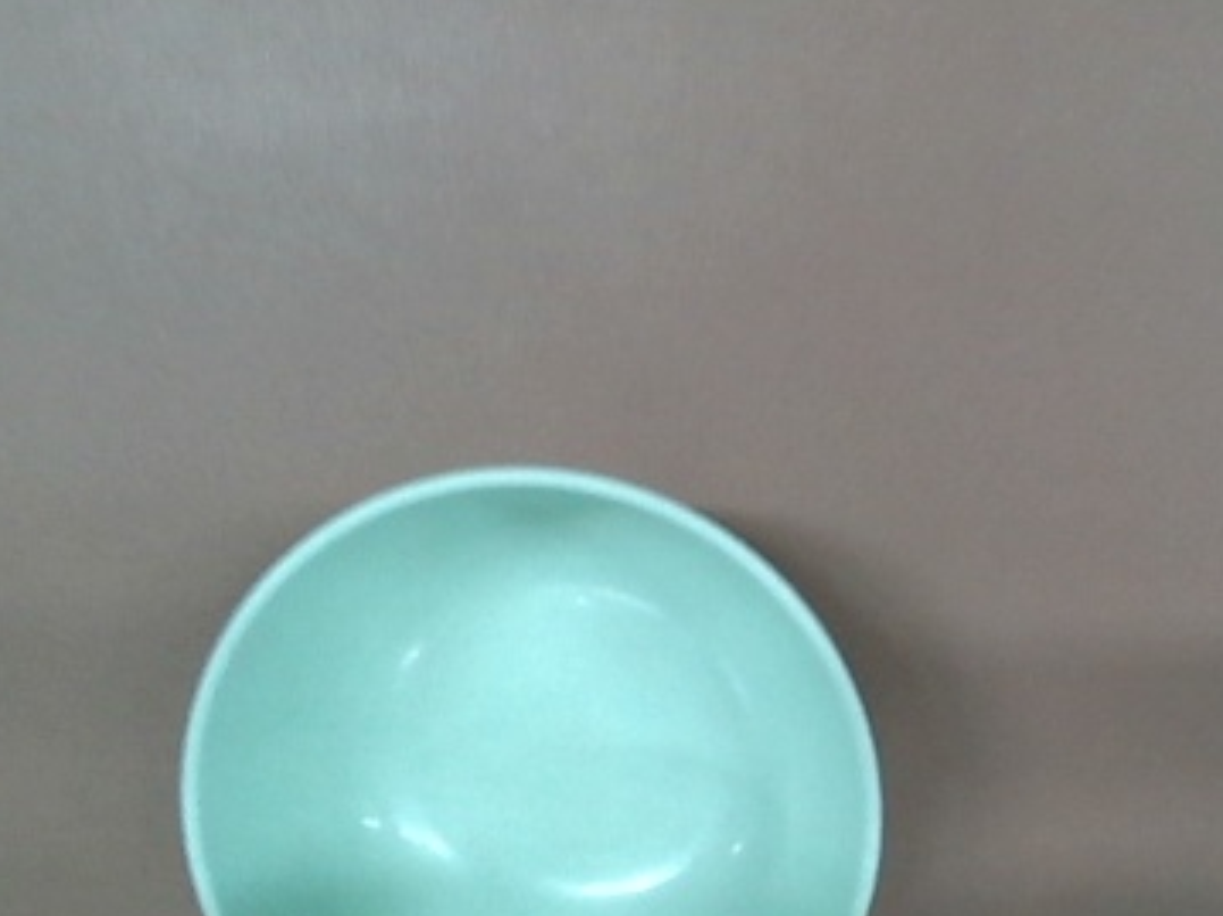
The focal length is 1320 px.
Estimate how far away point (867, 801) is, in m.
0.253
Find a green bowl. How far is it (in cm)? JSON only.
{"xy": [533, 767], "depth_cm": 30.4}
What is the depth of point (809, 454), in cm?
29.8
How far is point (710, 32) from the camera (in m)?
0.286
